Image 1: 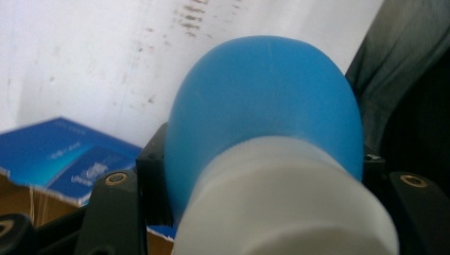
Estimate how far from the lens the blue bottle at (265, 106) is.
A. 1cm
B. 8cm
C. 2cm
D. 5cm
B.
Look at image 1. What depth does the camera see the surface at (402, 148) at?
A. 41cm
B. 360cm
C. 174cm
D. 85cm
A.
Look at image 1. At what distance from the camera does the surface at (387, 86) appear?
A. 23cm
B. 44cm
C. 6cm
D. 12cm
B.
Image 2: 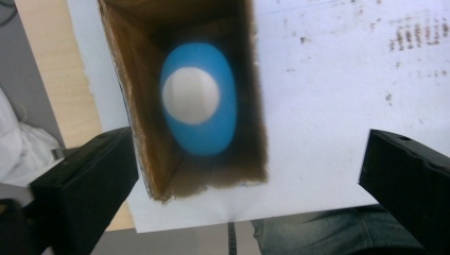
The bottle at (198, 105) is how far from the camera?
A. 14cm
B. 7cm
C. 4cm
A.
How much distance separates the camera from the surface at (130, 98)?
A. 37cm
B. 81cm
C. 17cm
C.
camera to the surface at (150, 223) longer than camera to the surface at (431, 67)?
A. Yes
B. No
A.
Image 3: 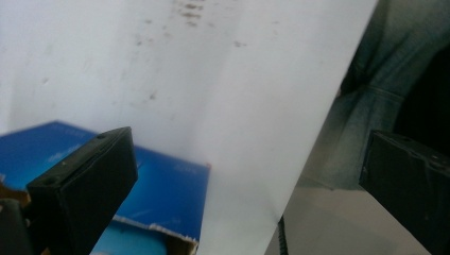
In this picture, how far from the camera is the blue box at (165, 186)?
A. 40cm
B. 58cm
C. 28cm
C.
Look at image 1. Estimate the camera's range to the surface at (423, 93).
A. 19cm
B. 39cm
B.
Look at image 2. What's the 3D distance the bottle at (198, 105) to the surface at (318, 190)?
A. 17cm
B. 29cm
B.
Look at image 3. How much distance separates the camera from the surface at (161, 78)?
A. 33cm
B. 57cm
A.
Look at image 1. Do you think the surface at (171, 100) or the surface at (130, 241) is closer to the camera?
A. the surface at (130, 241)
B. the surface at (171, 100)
A.
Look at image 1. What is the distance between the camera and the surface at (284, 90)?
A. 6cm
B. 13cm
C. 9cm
C.
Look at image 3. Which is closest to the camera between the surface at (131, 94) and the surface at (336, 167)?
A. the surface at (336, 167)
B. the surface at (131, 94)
B.
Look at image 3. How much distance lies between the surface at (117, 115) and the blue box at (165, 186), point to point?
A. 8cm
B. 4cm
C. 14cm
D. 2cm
C.
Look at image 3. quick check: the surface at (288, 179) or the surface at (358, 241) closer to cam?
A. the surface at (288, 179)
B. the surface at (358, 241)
A.
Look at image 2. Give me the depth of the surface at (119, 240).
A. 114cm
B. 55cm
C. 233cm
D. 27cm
A.
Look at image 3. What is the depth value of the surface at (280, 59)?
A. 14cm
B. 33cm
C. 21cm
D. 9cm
B.
